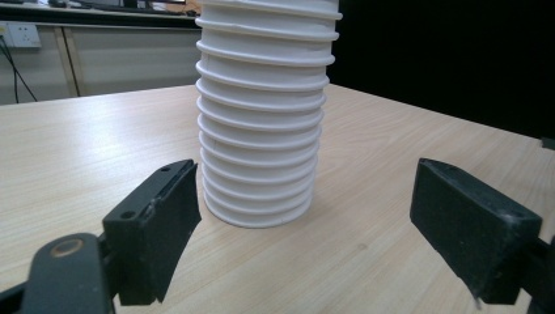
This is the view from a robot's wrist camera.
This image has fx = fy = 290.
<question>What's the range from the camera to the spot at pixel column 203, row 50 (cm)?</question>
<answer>16.0 cm or so.</answer>
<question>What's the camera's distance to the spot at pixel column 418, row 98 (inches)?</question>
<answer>I'd estimate 26.7 in.</answer>
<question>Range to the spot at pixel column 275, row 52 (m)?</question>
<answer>Close to 0.148 m.</answer>
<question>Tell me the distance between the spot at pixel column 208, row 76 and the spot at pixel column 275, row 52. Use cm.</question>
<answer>About 4.1 cm apart.</answer>
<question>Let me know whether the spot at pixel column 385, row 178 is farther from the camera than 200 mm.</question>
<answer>yes</answer>
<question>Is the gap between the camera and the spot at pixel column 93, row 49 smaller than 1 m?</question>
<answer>no</answer>
